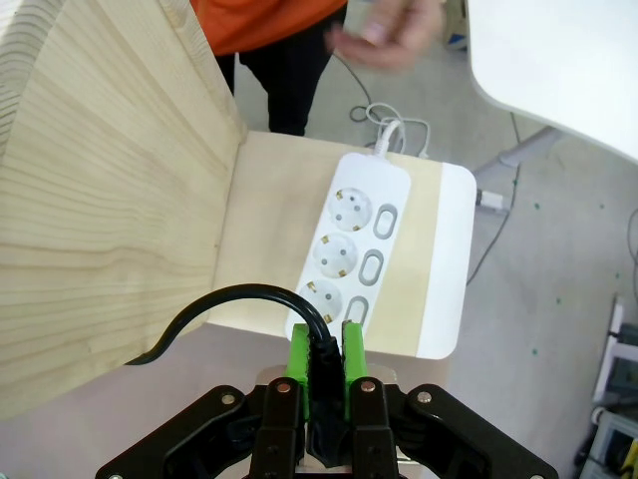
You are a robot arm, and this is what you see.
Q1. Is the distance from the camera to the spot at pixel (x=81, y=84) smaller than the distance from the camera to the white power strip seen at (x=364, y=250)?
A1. yes

